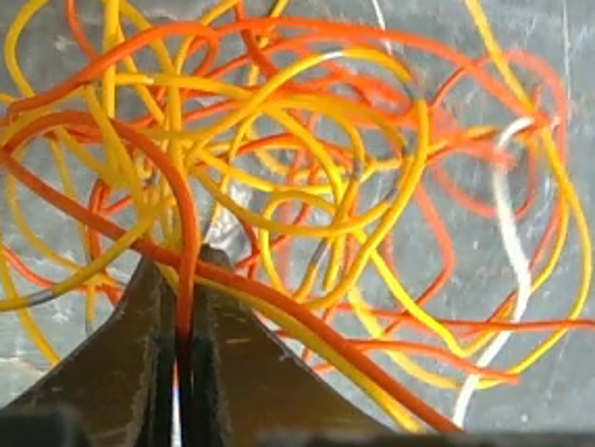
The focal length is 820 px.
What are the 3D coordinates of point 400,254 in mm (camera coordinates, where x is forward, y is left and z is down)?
(264, -32, 9)

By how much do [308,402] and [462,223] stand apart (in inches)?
7.93

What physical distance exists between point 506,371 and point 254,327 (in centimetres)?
22.7

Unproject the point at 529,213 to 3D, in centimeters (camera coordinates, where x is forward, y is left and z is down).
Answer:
(29.8, -8.0, -0.4)

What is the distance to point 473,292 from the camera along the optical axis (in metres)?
0.29

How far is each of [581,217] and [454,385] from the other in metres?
0.08

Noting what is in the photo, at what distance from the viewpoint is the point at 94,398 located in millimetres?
83

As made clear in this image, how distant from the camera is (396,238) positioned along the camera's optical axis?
0.857ft

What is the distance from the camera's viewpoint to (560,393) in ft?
1.13

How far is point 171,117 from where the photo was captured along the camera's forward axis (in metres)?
0.15

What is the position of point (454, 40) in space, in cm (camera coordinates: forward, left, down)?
(25.2, -4.7, -5.6)

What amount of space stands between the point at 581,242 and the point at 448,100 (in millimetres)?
99

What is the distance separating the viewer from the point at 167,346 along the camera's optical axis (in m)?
0.10

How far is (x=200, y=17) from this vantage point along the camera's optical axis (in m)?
0.20

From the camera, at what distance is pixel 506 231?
29.4cm

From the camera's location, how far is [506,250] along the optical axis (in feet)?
0.97
